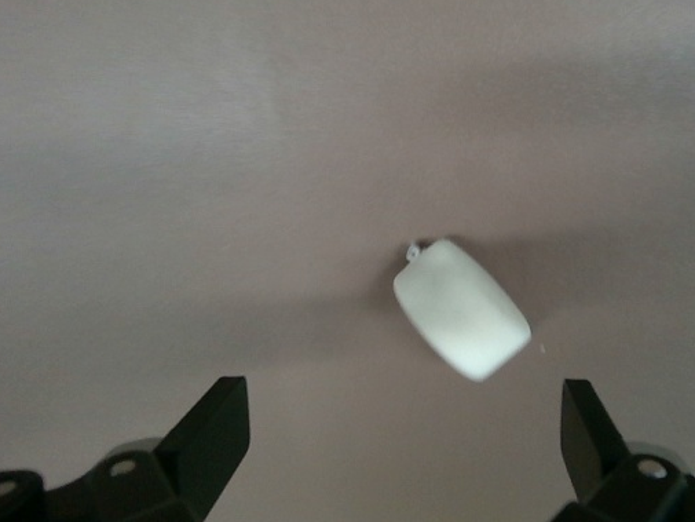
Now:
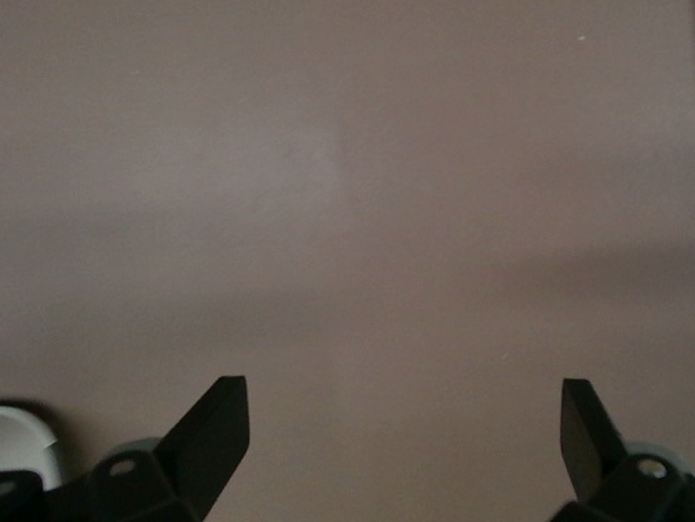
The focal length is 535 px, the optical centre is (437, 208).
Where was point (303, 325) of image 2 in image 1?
[232, 320]
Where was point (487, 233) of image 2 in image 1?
[518, 163]
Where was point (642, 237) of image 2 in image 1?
out of view
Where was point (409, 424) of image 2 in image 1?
[405, 451]
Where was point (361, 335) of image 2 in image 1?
[325, 329]
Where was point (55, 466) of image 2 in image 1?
out of view
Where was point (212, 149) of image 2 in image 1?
[43, 37]
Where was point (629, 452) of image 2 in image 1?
on the gripper
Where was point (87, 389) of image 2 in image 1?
out of view
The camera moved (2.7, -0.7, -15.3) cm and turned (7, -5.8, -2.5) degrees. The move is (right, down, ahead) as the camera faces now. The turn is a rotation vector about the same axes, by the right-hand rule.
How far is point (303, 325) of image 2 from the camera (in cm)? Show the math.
Match in image 1: (232, 320)
Lens distortion: small
Without the rotation = (232, 320) rotated by (-7, 5.8, 2.5) degrees = (281, 377)
Shift in y = 377 − 325 = 52 px
Pixels from centre = 377 − 208 = 169 px
Depth = (focal length × move down − pixels from centre × move ahead) ÷ shift = (535 × (-0.7) − 169 × (-15.3)) ÷ 52 = (-374.5 − (-2585.7)) ÷ 52 = 2211.2 ÷ 52 = 42.5 cm
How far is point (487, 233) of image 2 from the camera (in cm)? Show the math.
Match in image 1: (518, 163)
Lens distortion: small
Without the rotation = (518, 163) rotated by (-7, 5.8, 2.5) degrees = (575, 233)
Shift in x = 575 − 487 = 88 px
Pixels from centre = 575 − 437 = 138 px
Depth = (focal length × move right − pixels from centre × move ahead) ÷ shift = (535 × 2.7 − 138 × (-15.3)) ÷ 88 = (1444.5 − (-2111.4)) ÷ 88 = 3555.9 ÷ 88 = 40.4 cm
